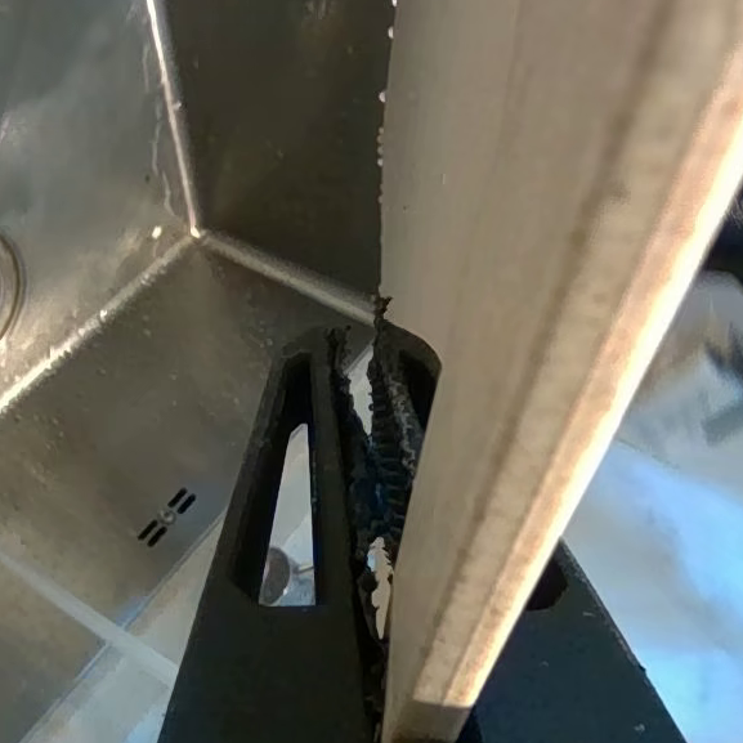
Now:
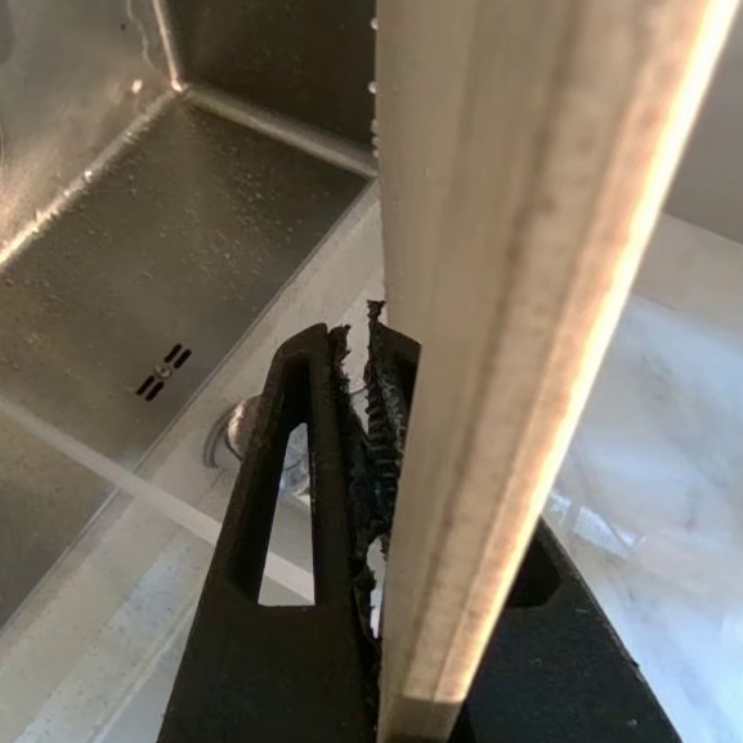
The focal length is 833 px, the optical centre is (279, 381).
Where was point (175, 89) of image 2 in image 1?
[194, 235]
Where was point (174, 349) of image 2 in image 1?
[179, 493]
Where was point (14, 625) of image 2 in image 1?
out of view
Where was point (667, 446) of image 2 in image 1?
[677, 611]
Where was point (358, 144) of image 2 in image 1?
[369, 296]
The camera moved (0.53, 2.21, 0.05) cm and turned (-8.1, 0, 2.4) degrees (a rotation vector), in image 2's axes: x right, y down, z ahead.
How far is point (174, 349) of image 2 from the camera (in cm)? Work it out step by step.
Match in image 1: (179, 493)
Lens distortion: small
Without the rotation = (179, 493) rotated by (8.1, 0, -2.4) degrees = (182, 379)
Parallax in y = 379 - 349 = 30 px
Pixels from centre = 379 - 381 = -2 px
Depth = (focal length · move down - pixels from centre · move ahead) / parallax = (833 · 2.21 - (-2) · 0.05) / 30 = (1840.93 - (-0.1)) / 30 = 1841.03 / 30 = 61.4 cm
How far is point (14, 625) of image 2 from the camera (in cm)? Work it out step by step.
Match in image 1: out of view, so can't triangulate
Depth by eye ≈ 53.4 cm
